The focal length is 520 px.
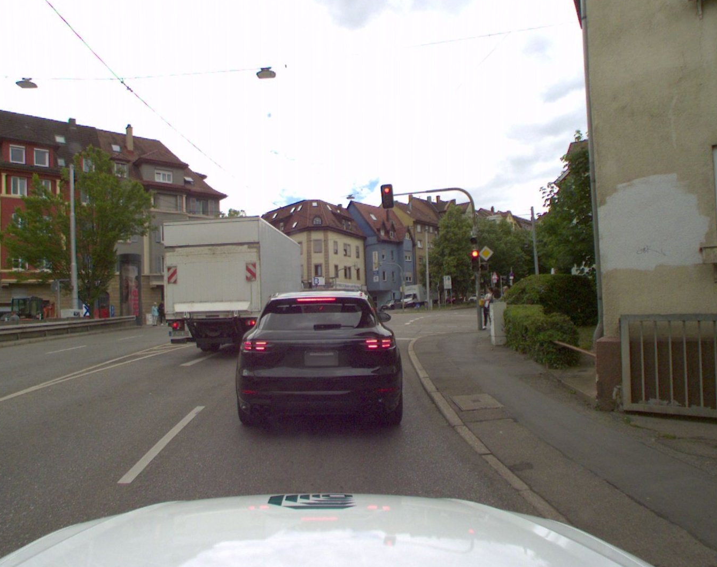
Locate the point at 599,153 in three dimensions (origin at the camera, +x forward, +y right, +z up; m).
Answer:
(6.81, 2.91, 1.58)

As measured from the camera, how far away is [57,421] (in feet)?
20.3

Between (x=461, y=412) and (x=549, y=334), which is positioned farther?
(x=549, y=334)

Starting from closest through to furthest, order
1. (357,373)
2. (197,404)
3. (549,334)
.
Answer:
(357,373), (197,404), (549,334)

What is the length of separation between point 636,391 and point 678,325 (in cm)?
87

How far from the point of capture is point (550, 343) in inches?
353

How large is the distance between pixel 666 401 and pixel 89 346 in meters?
16.9

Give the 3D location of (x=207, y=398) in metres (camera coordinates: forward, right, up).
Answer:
(7.65, -2.34, -1.74)

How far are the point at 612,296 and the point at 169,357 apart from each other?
10.5 m

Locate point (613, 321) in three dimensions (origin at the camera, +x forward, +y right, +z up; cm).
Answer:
(668, 304, -47)

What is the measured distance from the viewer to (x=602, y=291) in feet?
22.0

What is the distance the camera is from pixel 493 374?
353 inches

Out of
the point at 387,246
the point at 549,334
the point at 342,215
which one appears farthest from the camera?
the point at 387,246

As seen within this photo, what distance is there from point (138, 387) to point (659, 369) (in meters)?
7.67

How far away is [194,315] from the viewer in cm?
1268

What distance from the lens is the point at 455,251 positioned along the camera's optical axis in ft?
215

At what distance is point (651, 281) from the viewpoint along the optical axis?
647 centimetres

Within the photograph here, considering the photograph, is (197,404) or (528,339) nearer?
(197,404)

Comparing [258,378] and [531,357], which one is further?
[531,357]

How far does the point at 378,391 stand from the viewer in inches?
222

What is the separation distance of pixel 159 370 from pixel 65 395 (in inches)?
108

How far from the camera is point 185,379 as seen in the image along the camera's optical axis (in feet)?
31.8

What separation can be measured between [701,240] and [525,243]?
78.6 meters
